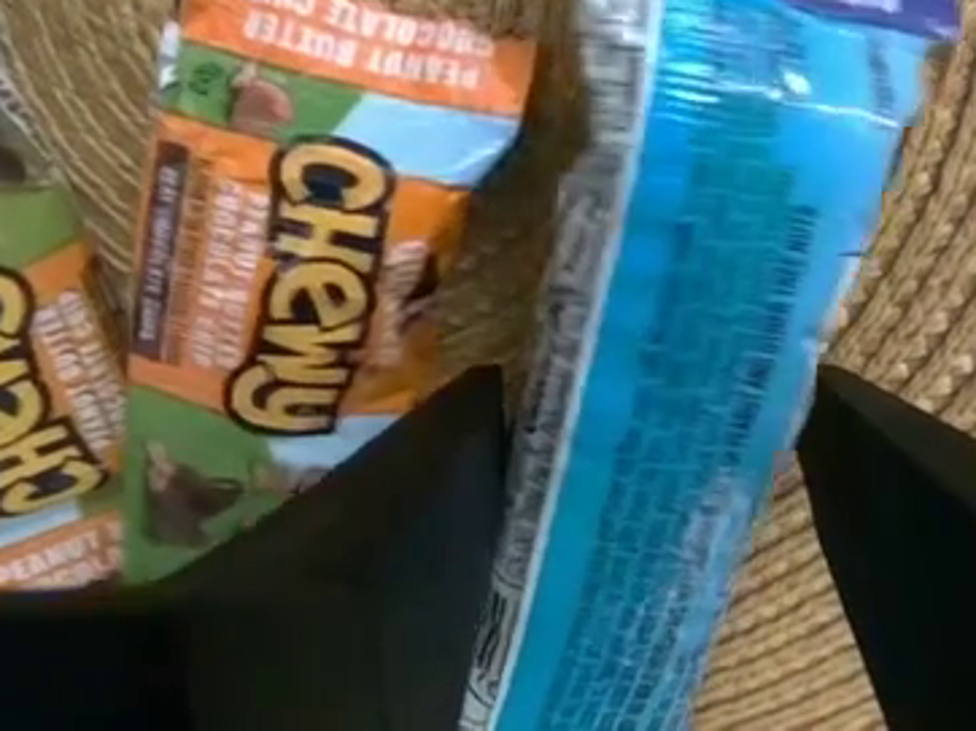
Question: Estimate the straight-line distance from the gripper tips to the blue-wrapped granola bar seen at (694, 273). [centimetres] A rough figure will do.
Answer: ~3 centimetres

